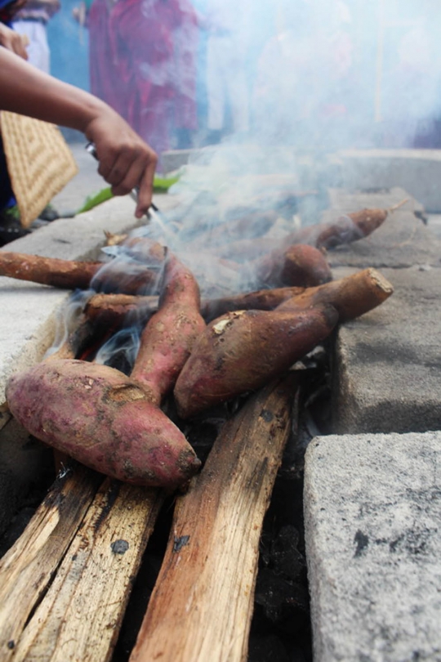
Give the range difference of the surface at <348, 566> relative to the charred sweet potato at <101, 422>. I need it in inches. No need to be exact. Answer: -3 in
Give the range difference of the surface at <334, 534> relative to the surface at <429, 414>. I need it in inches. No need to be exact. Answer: -4 in
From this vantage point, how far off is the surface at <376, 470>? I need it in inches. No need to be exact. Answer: 18 in
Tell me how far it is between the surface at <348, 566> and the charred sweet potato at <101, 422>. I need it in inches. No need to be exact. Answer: 8 in
